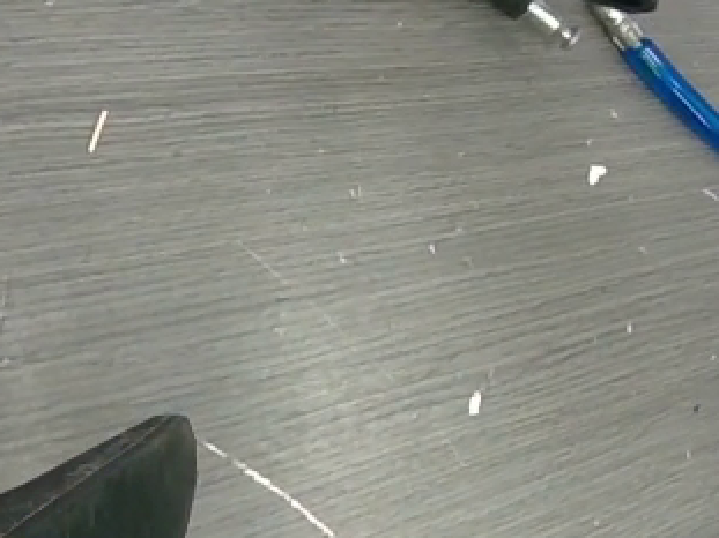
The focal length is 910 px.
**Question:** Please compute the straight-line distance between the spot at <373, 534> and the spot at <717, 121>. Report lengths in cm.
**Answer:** The estimated distance from the spot at <717, 121> to the spot at <373, 534> is 22.5 cm.

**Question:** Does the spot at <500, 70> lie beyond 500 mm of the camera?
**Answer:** no

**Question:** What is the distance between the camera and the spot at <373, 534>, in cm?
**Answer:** In camera coordinates, the spot at <373, 534> has a depth of 29.6 cm.

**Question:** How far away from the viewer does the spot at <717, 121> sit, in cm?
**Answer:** The estimated depth of the spot at <717, 121> from the camera is 37.4 cm.

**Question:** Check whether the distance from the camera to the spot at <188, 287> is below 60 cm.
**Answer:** yes

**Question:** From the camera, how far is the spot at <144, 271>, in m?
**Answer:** From where the picture was taken, the spot at <144, 271> is about 0.275 m away.

